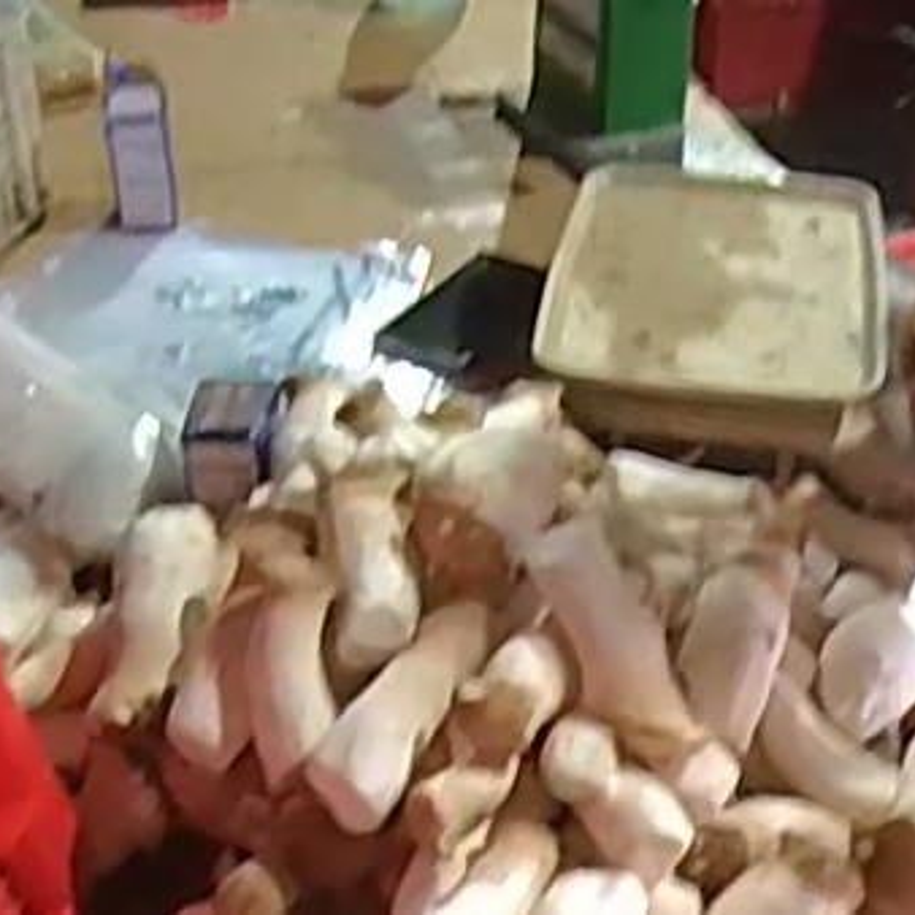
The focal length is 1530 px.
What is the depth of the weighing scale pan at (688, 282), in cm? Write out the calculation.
Opposite edges: (546, 273), (887, 294)
Actual size ~ 23.2 cm
Apparent size = sqrt((887 - 546)**2 + (294 - 273)**2) = 342 px
Distance = focal length * actual size / apparent size = 1530 * 23.2 / 342 = 103.8 cm
